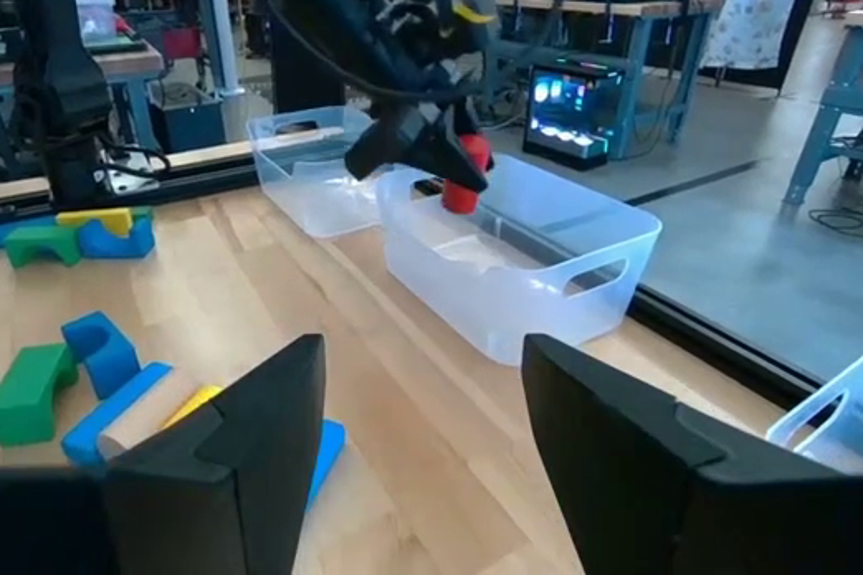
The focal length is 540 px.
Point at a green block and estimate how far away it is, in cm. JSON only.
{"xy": [19, 408], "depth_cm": 31.0}
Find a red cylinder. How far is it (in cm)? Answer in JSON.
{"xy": [460, 197], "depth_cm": 43.3}
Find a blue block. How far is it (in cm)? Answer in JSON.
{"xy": [100, 346], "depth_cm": 36.7}
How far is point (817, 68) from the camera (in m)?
4.497
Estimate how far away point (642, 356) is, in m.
0.375
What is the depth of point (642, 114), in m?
3.509
